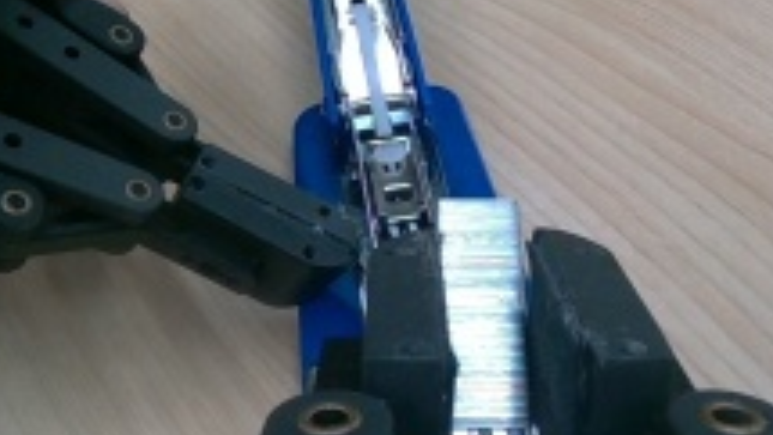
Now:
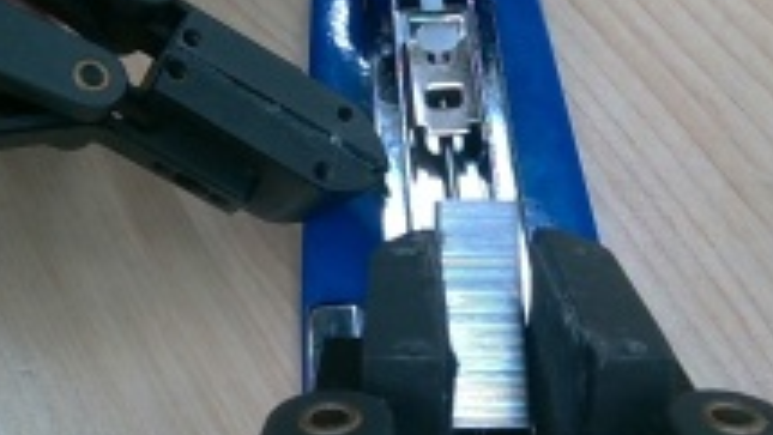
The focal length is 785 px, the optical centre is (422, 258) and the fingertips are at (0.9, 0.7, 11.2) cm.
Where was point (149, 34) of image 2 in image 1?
[176, 165]
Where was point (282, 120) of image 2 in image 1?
[277, 216]
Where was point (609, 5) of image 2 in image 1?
[527, 128]
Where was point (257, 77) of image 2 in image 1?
[256, 187]
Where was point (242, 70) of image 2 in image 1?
[246, 183]
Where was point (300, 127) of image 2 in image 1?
[290, 221]
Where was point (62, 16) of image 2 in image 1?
[114, 155]
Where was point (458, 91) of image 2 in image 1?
[408, 189]
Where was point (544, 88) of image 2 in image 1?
[479, 189]
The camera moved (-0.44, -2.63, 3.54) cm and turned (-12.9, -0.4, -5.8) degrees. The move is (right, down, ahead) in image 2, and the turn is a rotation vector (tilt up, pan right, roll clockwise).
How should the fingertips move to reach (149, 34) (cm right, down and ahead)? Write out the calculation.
Same point in image 1: (176, 165)
Lens distortion: small
Corrected for the turn = (176, 165) rotated by (12.9, 0.4, 5.8) degrees = (188, -48)
Disparity in y = -48 - 34 = -82 px
Pixels from centre = -48 - 258 = -306 px
Depth = (focal length * move down - pixels from centre * move ahead) / disparity = (785 * (-2.63) - (-306) * 3.54) / (-82) = (-2064.55 - (-1083.24)) / (-82) = -981.31 / (-82) = 12.0 cm
Right of the camera = (x - centre x) * depth / focal length = (149 - 422) * 12.0 / 785 = -4.2 cm
Down from the camera = (y - centre y) * depth / focal length = (34 - 258) * 12.0 / 785 = -3.4 cm
From the fingertips = (right, down, depth) - fingertips = (-4.2, -3.4, 12.0) - (0.9, 0.7, 11.2) = (-5.1, -4.1, 0.8) cm
Between the fingers? no
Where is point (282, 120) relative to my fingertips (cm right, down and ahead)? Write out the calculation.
Same point in image 1: (277, 216)
Lens distortion: small
Corrected for the turn = (277, 216) rotated by (12.9, 0.4, 5.8) degrees = (291, 19)
Disparity in y = 19 - 120 = -101 px
Pixels from centre = 19 - 258 = -239 px
Depth = (focal length * move down - pixels from centre * move ahead) / disparity = (785 * (-2.63) - (-239) * 3.54) / (-101) = (-2064.55 - (-846.06)) / (-101) = -1218.49 / (-101) = 12.1 cm
Right of the camera = (x - centre x) * depth / focal length = (282 - 422) * 12.1 / 785 = -2.2 cm
Down from the camera = (y - centre y) * depth / focal length = (120 - 258) * 12.1 / 785 = -2.1 cm
From the fingertips = (right, down, depth) - fingertips = (-2.2, -2.1, 12.1) - (0.9, 0.7, 11.2) = (-3.1, -2.8, 0.9) cm
Between the fingers? no
